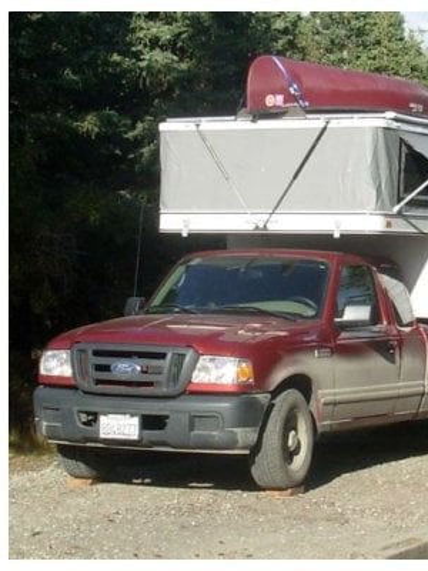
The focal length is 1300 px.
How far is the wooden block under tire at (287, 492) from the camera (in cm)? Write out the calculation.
Opposite edges: (264, 493), (306, 488)
Physical span ≈ 31.3 cm
Apparent span = √((306 - 264)² + (493 - 488)²) = 42 px
Depth = focal length · physical span / apparent span = 1300 · 31.3 / 42 = 968.8 cm
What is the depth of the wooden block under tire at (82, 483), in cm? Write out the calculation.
Opposite edges: (66, 480), (97, 482)
Physical span ≈ 24.5 cm
Apparent span = √((97 - 66)² + (482 - 480)²) = 31 px
Depth = focal length · physical span / apparent span = 1300 · 24.5 / 31 = 1027.4 cm
